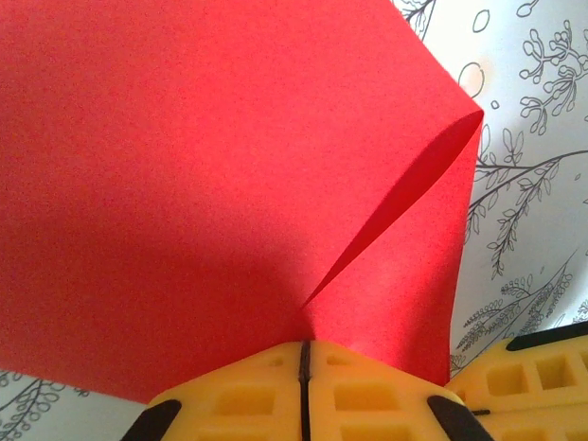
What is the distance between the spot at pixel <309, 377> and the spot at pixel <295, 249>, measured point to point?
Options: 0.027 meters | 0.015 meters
0.027 meters
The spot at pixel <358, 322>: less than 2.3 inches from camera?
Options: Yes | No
No
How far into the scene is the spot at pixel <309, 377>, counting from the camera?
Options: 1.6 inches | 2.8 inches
2.8 inches
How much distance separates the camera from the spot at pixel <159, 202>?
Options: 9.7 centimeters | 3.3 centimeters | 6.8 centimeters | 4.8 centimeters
6.8 centimeters
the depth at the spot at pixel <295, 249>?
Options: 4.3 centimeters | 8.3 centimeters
8.3 centimeters
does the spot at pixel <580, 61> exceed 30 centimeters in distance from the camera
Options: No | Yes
No
